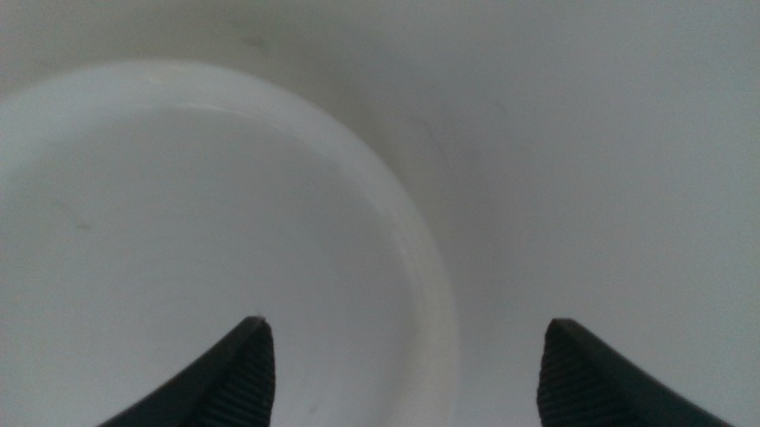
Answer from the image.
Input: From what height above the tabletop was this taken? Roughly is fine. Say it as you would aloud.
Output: Eighteen centimetres.
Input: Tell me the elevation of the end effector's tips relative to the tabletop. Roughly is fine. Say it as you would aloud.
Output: Seven centimetres.
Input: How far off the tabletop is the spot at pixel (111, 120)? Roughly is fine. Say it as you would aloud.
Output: Zero centimetres.
